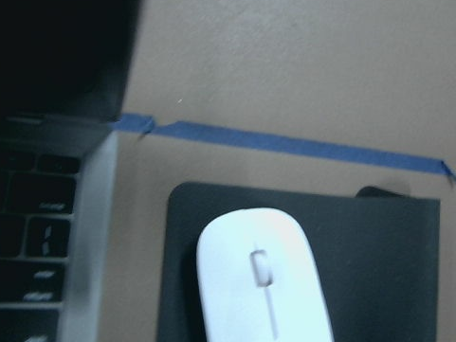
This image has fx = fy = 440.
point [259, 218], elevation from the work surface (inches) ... 0.6
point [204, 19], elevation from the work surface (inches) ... 0.0
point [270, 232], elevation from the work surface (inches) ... 0.7
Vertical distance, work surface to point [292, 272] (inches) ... 0.7
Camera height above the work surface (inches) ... 8.7
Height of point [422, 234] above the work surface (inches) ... 0.8
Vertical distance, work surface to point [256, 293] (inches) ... 0.8
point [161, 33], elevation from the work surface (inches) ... 0.0
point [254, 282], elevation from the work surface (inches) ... 0.8
